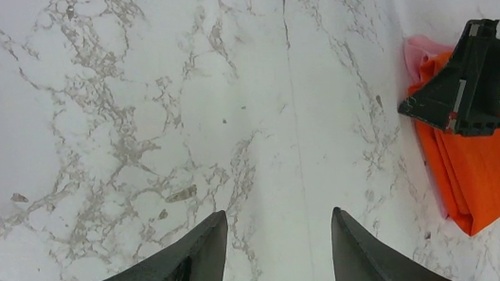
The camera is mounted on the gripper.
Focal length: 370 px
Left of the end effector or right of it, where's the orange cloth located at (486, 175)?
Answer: Right, judging by the image.
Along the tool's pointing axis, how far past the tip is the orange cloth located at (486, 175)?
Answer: Approx. 6.7 in.
